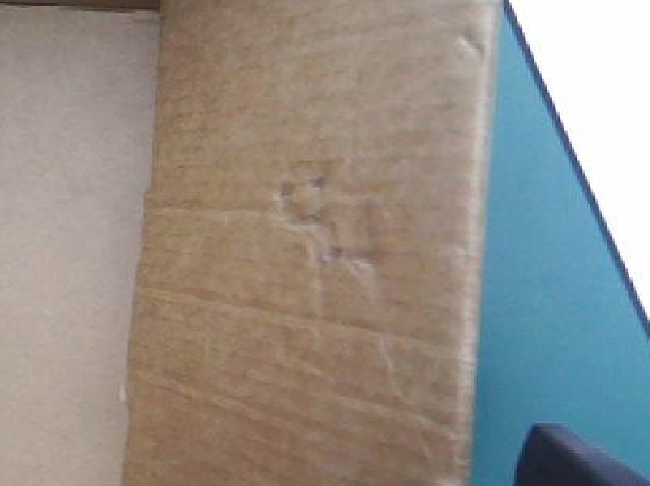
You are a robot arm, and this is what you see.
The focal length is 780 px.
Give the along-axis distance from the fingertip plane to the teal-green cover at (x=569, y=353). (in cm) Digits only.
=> 6.3
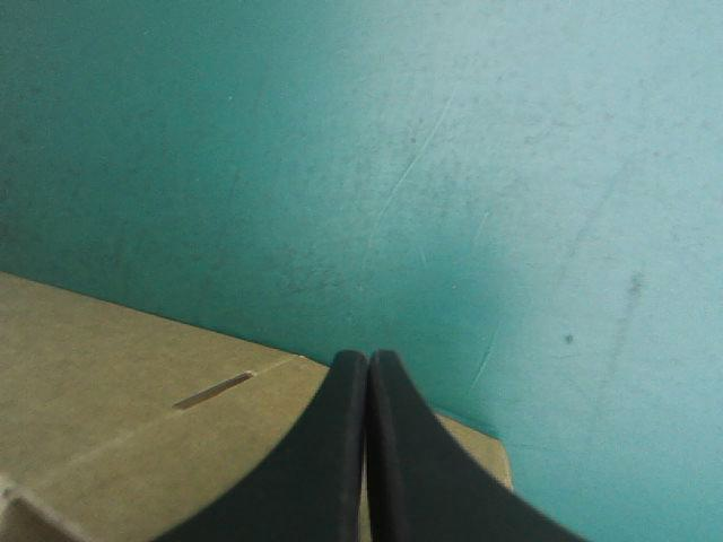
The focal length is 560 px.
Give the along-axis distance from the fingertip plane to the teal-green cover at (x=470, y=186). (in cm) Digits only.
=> 15.1
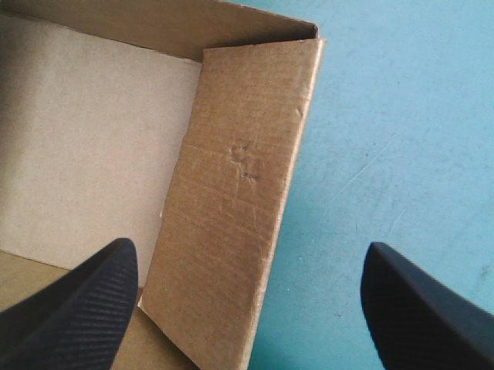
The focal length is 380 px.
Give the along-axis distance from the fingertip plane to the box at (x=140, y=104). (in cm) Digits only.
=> 18.3
